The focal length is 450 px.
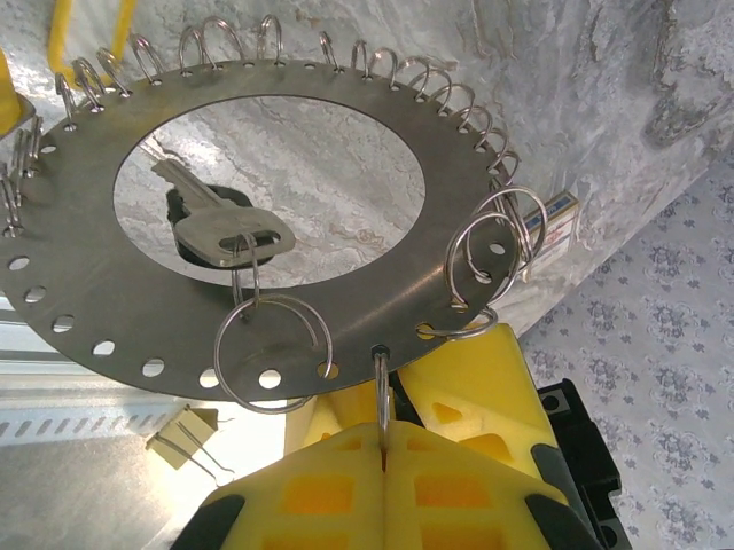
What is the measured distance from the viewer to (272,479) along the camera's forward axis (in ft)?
0.220

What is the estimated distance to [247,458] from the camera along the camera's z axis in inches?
18.69

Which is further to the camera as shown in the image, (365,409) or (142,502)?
(142,502)

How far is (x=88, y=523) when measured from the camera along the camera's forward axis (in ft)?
1.345

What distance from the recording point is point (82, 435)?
12.31 inches

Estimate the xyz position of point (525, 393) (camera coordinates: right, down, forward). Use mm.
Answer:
(37, 29, 109)

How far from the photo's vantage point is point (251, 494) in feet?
0.207

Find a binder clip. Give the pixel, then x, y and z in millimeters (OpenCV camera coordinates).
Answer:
(184, 435), at (-147, 125, 349)

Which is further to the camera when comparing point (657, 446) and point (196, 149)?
point (657, 446)

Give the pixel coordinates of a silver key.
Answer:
[224,229]

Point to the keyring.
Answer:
[455,258]

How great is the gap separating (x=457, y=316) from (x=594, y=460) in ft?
0.250

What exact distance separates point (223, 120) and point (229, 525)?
18.3 cm

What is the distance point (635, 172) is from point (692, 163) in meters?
0.116

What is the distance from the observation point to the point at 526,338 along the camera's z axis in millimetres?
721

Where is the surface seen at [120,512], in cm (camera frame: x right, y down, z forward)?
(-24.1, 22.7, 42.6)

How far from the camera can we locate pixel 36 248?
0.121 meters

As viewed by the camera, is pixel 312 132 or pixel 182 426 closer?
pixel 312 132

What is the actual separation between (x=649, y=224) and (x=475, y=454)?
69.0 cm

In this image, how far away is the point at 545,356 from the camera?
69.7 cm
